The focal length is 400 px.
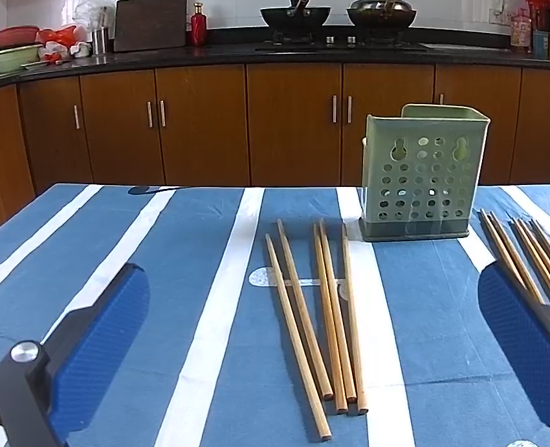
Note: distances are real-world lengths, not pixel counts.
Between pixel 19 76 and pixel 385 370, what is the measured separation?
1.974 m

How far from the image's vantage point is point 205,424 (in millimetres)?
237

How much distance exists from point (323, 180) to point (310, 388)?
1438 millimetres

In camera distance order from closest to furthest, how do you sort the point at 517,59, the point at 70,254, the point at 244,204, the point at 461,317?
the point at 461,317 → the point at 70,254 → the point at 244,204 → the point at 517,59

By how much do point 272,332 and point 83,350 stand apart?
0.246 m

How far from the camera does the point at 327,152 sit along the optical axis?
159.3 centimetres

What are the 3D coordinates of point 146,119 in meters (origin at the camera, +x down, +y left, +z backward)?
(-0.418, 0.549, -1.577)

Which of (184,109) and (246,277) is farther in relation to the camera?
(184,109)

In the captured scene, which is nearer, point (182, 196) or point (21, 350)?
point (21, 350)

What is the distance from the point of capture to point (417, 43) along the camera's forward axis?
1.733m

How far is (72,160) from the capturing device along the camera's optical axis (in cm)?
169.3

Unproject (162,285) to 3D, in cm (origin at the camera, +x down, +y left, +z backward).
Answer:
(6.3, 11.1, -37.8)

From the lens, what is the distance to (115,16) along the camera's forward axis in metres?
1.842

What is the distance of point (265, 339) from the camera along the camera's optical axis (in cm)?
31.2

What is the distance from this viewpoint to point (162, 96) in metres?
1.526

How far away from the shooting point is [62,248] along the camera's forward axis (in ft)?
1.411

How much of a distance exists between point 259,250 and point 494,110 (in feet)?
4.823

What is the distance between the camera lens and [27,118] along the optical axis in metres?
1.618

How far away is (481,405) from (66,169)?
1.910m

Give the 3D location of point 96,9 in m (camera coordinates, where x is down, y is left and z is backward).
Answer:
(-1.135, 1.035, -1.824)

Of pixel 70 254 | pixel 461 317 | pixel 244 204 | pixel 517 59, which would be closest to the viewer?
pixel 461 317

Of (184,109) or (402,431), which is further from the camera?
(184,109)

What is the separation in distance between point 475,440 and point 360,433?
75 mm
